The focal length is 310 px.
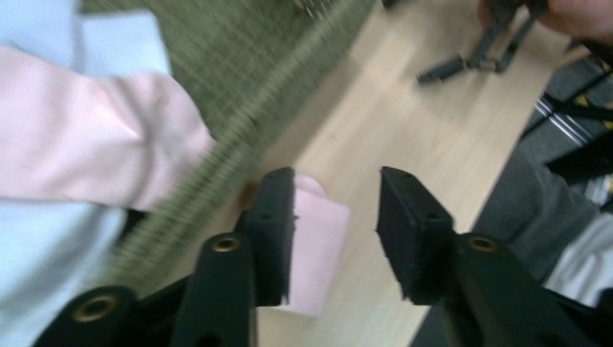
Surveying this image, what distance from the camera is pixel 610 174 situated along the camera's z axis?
18.42 inches

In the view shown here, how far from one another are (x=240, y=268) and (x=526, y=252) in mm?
417

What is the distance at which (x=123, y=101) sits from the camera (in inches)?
7.43

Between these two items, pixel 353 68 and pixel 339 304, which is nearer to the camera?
pixel 339 304

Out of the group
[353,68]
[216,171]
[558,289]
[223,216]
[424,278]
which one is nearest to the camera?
[424,278]

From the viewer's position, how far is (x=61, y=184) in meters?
0.173

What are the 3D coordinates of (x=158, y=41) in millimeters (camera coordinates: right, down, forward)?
(-110, -98, 230)

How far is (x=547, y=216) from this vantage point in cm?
37.7

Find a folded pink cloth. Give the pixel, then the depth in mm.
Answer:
(318, 246), 245 mm

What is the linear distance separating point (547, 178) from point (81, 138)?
48.7 cm

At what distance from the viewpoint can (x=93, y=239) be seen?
0.590ft

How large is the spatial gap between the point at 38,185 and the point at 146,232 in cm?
10.8

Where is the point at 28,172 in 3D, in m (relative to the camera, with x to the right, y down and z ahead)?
(-0.150, -0.001, 0.167)

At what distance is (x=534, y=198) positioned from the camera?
1.248 ft

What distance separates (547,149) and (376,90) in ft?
4.207

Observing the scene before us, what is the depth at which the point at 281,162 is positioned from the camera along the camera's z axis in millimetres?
250

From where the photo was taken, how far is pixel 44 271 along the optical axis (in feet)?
0.536

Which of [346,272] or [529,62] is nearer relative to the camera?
[346,272]
